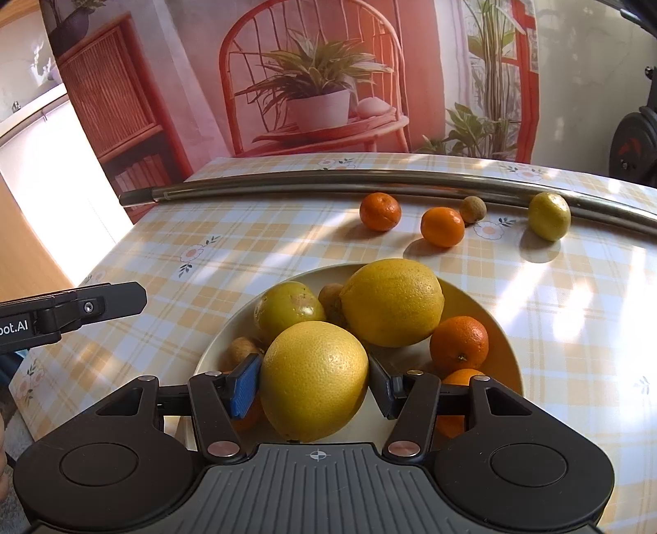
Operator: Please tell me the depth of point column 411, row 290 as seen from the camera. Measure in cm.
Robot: about 16.6 cm
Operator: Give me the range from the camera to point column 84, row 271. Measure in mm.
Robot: about 963 mm
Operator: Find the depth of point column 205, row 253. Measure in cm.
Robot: about 32.8 cm
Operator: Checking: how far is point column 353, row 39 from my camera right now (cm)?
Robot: about 48.9 cm
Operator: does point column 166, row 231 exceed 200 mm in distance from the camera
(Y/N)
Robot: Y
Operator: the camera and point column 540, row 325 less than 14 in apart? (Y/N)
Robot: Y
